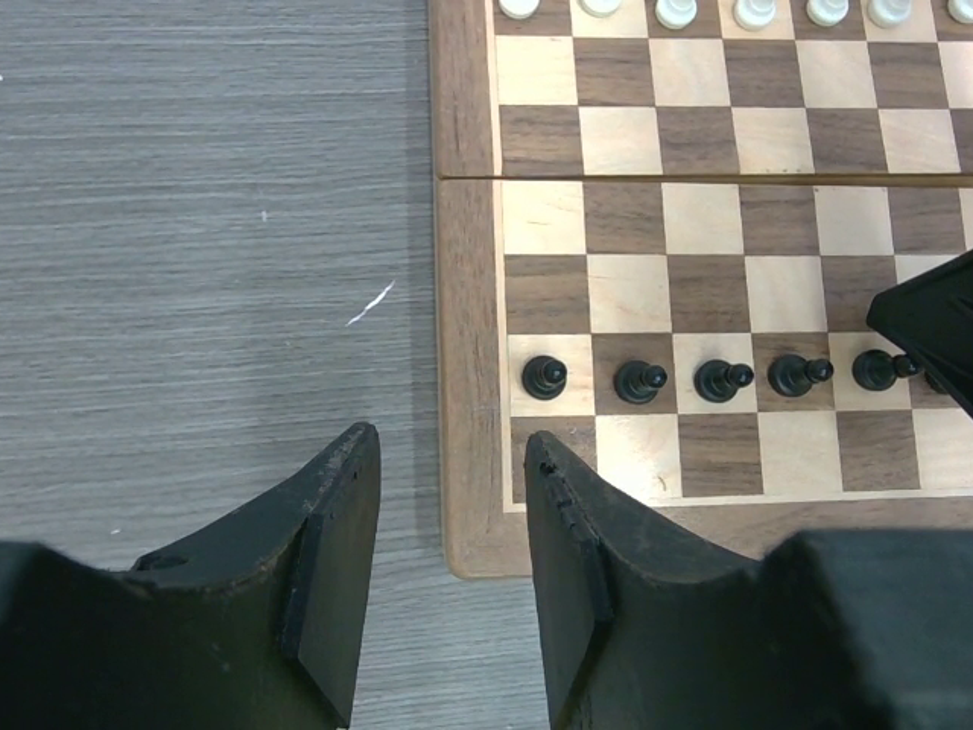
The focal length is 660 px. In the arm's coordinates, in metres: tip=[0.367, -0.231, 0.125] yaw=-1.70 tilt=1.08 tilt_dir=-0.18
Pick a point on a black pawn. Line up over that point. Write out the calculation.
Black pawn: at (718, 379)
Spot straight below the gripper: (425, 471)
Error right in the image ≈ 0.101 m
Error up in the image ≈ 0.030 m
Image right, in the arm's axes = (cos(yaw), sin(yaw)) = (cos(-1.70), sin(-1.70)) = (-0.129, -0.992)
Image up, in the arm's axes = (-sin(yaw), cos(yaw)) = (0.992, -0.129)
Move = error right × image right + error up × image up = 0.101 × (-0.129, -0.992) + 0.030 × (0.992, -0.129) = (0.017, -0.104) m
Target = tip + move = (0.367, -0.231) + (0.017, -0.104) = (0.384, -0.335) m
Length of the move = √(0.017² + (-0.104)²) = 0.105 m
Already lined up (within 0.02 m)? 0.105 ≥ 0.02, so no
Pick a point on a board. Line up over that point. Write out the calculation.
Board: at (579, 95)
Spot straight below the gripper: (425, 471)
Error right in the image ≈ 0.056 m
Error up in the image ≈ 0.140 m
Image right, in the arm's axes = (cos(yaw), sin(yaw)) = (cos(-1.70), sin(-1.70)) = (-0.129, -0.992)
Image up, in the arm's axes = (-sin(yaw), cos(yaw)) = (0.992, -0.129)
Move = error right × image right + error up × image up = 0.056 × (-0.129, -0.992) + 0.140 × (0.992, -0.129) = (0.132, -0.074) m
Target = tip + move = (0.367, -0.231) + (0.132, -0.074) = (0.499, -0.305) m
Length of the move = √(0.132² + (-0.074)²) = 0.151 m
Already lined up (within 0.02 m)? 0.151 ≥ 0.02, so no
